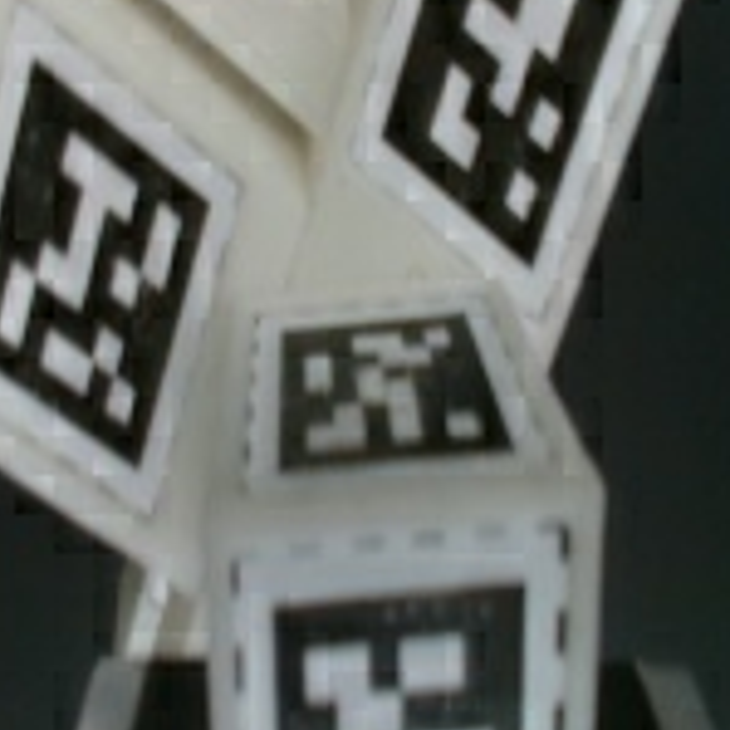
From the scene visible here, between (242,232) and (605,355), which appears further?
(605,355)

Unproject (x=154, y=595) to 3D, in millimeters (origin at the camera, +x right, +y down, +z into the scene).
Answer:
(-47, 29, 171)

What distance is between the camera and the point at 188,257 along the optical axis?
0.282 ft

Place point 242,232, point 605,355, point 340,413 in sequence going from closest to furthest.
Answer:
1. point 340,413
2. point 242,232
3. point 605,355

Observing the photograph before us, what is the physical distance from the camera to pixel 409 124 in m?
0.085

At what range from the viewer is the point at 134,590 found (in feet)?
0.587

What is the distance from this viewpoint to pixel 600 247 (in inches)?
7.68

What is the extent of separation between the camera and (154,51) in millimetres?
82

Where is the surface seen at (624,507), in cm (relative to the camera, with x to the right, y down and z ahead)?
(7.0, 2.1, 21.2)

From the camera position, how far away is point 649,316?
201 millimetres

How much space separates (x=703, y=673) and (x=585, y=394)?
6.3 cm

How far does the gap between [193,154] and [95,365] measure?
18 mm

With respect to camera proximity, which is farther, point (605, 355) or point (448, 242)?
point (605, 355)

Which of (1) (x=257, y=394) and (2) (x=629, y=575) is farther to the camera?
(2) (x=629, y=575)

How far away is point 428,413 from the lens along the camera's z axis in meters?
0.064

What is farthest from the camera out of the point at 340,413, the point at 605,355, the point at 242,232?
the point at 605,355

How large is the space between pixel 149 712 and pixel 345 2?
49 millimetres

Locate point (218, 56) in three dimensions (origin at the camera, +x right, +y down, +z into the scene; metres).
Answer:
(-0.017, -0.020, 0.090)

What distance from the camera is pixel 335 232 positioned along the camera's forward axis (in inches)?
3.41

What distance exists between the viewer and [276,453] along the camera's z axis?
0.197 feet

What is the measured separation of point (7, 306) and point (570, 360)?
14.9 centimetres
